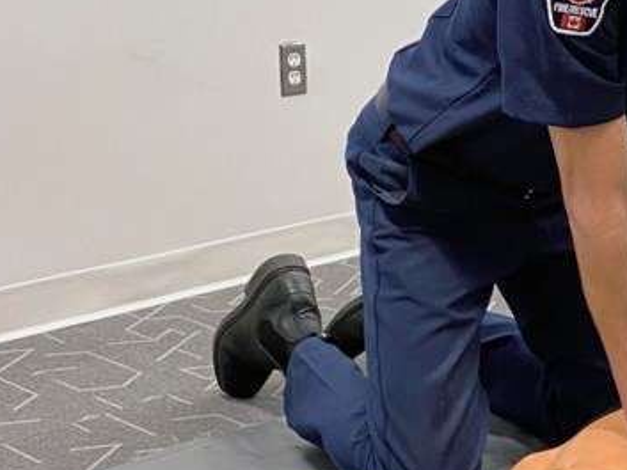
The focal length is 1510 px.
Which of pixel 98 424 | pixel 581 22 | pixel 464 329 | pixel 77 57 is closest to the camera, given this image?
pixel 581 22

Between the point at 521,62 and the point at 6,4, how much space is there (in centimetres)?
151

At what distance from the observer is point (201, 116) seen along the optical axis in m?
3.38

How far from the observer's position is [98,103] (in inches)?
127

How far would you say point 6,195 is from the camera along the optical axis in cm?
314

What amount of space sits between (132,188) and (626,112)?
1.61 m

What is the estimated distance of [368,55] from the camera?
11.9 feet

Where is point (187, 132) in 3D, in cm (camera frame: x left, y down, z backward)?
(27, -22, -336)

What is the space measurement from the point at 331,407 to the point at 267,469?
0.16 metres

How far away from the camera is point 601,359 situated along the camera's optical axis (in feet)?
7.64

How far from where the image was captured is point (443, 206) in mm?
2215

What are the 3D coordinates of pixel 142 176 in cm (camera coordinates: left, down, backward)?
(36, -13, -332)

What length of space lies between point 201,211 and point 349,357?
0.87 m

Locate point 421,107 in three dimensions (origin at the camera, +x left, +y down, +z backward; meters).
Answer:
(-0.15, -0.18, -2.16)

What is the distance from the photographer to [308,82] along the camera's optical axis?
353 centimetres

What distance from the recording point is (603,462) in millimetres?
1860

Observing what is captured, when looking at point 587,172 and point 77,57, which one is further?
point 77,57

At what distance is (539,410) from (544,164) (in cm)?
51

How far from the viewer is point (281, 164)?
3.53 meters

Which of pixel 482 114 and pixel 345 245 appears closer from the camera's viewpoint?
pixel 482 114

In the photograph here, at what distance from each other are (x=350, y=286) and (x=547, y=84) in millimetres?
1632

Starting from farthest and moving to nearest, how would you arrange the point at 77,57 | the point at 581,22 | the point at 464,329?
the point at 77,57, the point at 464,329, the point at 581,22

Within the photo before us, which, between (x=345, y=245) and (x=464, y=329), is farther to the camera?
(x=345, y=245)
